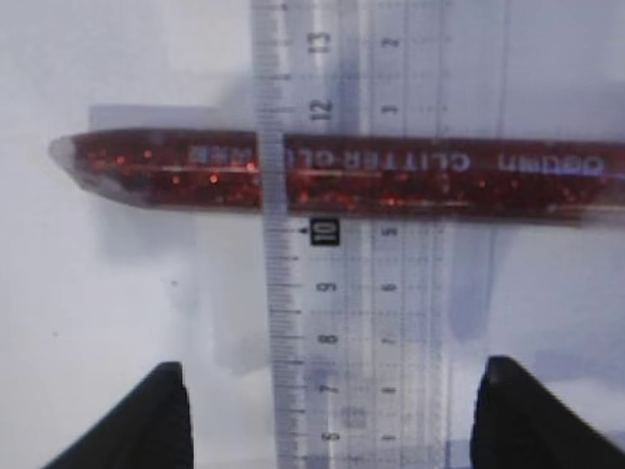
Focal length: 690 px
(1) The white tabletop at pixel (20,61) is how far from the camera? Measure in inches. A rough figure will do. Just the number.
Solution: 5
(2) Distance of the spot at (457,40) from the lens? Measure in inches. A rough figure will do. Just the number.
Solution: 5
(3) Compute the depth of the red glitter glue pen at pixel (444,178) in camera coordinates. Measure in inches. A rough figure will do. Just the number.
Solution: 5
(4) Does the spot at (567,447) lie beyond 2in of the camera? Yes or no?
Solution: Yes.
